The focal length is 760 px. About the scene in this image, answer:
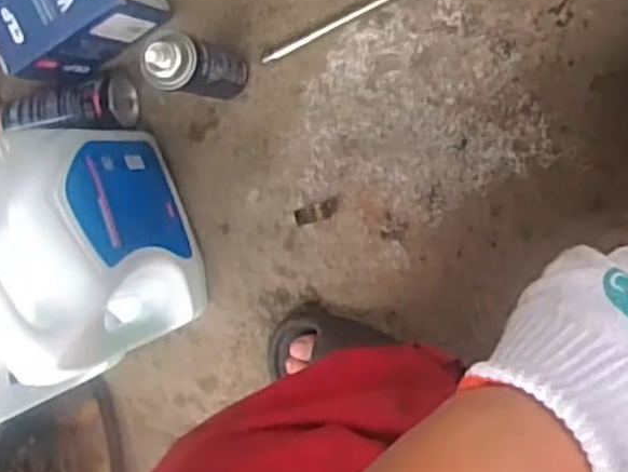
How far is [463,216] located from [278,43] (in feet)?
0.924

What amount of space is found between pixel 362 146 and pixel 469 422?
0.549 m

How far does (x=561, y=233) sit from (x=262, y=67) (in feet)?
1.226

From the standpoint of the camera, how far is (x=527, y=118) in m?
0.773

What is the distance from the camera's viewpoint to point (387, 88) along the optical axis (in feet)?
2.669

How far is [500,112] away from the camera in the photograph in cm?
78.0

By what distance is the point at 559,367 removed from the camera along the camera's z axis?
0.313 metres

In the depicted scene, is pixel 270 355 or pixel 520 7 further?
pixel 270 355

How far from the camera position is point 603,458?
0.937 feet

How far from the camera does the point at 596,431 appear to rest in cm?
28.8

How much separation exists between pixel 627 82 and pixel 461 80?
0.172 metres

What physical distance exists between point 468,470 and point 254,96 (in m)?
0.628

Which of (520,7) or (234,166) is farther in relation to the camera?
(234,166)

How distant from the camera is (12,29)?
2.649 feet

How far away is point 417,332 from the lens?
84.0 centimetres

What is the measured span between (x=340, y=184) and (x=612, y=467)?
22.72 inches

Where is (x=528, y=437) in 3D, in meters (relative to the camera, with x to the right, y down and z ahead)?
(0.081, 0.073, 0.292)

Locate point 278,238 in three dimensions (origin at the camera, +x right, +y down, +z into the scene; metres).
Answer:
(-0.037, -0.002, 0.875)

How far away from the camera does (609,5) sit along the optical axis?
28.70 inches

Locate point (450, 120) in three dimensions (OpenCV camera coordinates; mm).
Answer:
(149, -125, 798)
